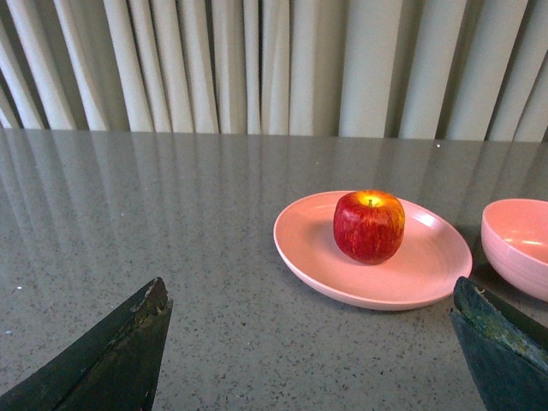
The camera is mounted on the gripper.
Q: In the camera's view, which way, right or left, should the apple be pushed to move it toward the gripper?
A: Left.
Q: From the camera's view, which side of the gripper is the apple not on, left or right?
A: Left.
